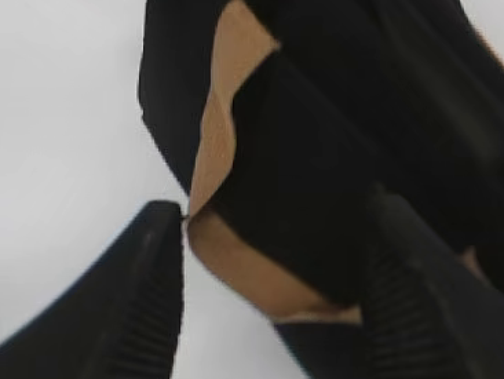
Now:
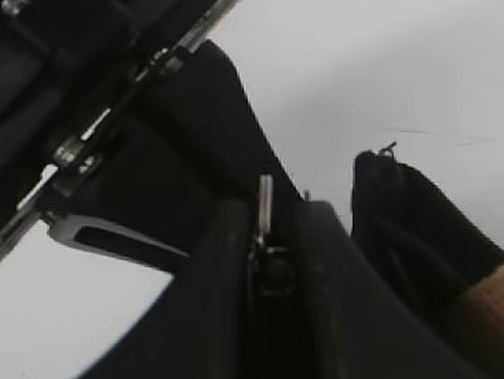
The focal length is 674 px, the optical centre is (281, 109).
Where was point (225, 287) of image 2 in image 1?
on the gripper
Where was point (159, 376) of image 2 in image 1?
on the gripper
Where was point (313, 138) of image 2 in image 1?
out of view
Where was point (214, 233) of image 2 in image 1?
on the gripper
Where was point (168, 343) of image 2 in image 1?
on the gripper
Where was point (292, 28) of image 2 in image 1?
out of view
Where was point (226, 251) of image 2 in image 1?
on the gripper
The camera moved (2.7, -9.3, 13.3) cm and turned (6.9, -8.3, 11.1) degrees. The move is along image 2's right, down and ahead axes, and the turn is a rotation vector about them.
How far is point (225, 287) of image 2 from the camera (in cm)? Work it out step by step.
Same point in image 1: it moves with the camera, so can't triangulate
Depth by eye ≈ 8.8 cm
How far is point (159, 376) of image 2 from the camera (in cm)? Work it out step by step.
Same point in image 1: it moves with the camera, so can't triangulate
Depth by eye ≈ 6.8 cm
